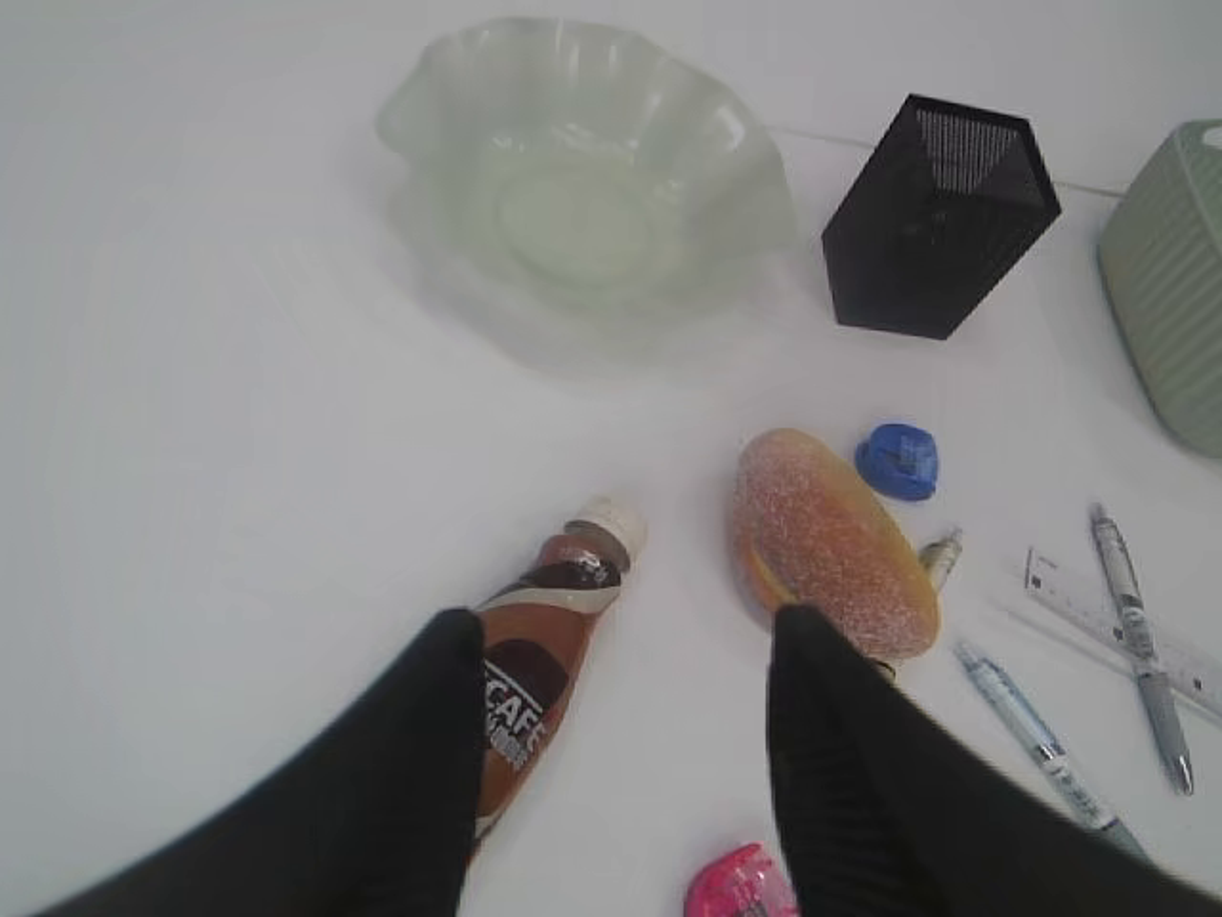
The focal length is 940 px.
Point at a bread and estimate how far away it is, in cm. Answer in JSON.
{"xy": [812, 535], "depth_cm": 38.8}
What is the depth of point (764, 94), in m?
0.633
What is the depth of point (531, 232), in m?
0.515
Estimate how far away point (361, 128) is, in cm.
52.6
